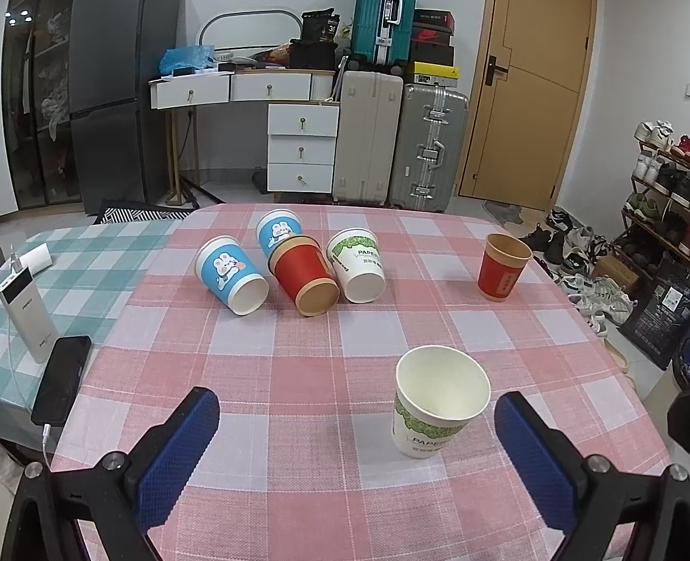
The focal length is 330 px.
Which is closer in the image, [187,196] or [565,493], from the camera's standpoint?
[565,493]

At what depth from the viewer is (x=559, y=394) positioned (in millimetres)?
322

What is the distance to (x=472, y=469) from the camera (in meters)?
0.249

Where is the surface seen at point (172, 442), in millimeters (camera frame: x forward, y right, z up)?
(77, -50, -45)

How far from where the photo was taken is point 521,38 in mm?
1667

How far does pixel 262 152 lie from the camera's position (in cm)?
205.8

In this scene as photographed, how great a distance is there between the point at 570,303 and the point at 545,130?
2339mm

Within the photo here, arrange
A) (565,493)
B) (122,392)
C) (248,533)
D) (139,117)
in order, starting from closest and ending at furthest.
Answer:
(565,493) → (248,533) → (122,392) → (139,117)

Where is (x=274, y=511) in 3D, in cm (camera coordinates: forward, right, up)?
(21.0, -5.8, -17.9)

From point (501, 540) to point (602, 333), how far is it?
131.6 cm

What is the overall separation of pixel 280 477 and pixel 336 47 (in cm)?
181.5

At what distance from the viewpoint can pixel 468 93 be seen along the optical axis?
1.926 meters

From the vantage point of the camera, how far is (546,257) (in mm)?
1631

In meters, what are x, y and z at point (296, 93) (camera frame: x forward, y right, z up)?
(1.453, -0.245, 0.930)

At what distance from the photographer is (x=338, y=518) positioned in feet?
0.689

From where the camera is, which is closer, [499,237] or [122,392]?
[122,392]

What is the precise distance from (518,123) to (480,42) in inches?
27.12

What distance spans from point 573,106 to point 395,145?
5.821ft

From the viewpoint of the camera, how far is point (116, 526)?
0.135 ft

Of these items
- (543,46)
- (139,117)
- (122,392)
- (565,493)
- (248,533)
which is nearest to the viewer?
(565,493)

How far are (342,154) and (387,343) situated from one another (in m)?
1.463

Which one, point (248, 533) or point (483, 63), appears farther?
point (483, 63)

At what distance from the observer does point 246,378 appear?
1.041ft
